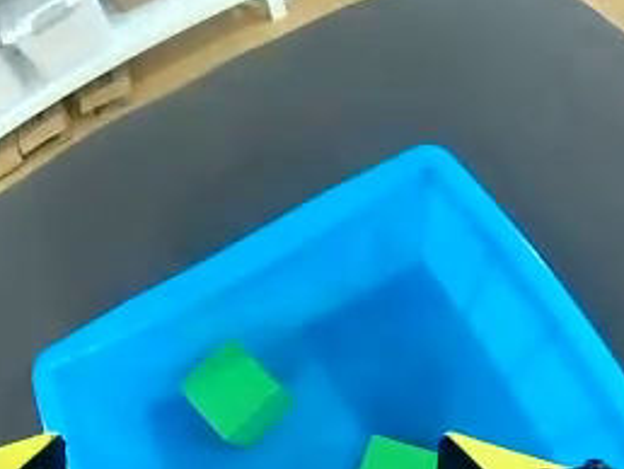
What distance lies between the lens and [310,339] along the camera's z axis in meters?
0.21

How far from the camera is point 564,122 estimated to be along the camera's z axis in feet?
0.85

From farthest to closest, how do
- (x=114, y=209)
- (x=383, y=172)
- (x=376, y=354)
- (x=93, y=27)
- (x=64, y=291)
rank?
(x=93, y=27) → (x=114, y=209) → (x=64, y=291) → (x=376, y=354) → (x=383, y=172)

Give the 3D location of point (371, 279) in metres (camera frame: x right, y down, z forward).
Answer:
(0.025, 0.019, 0.215)

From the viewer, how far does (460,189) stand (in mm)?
165

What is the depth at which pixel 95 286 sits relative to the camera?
0.26 metres

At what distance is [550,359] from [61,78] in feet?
4.75

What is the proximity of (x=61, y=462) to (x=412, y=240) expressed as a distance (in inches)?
6.11

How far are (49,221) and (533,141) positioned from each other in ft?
0.95

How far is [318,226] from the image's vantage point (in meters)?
0.17

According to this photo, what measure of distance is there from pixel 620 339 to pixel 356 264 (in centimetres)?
12.6

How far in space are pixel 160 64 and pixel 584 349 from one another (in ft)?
5.04

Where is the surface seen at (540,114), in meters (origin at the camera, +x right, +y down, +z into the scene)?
(0.130, -0.069, 0.265)

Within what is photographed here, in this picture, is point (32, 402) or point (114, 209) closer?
point (32, 402)

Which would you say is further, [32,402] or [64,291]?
[64,291]

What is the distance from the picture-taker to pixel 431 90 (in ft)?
0.94

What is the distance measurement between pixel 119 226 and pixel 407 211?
6.65 inches

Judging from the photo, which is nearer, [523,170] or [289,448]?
[289,448]

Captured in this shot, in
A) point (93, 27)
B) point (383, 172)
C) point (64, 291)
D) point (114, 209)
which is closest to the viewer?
point (383, 172)

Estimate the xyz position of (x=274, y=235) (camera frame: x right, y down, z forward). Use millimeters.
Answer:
(-13, 0, 173)

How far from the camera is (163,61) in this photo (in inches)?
57.53

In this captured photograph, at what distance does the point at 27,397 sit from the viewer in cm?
23.2

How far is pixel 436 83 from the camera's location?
29.1 centimetres
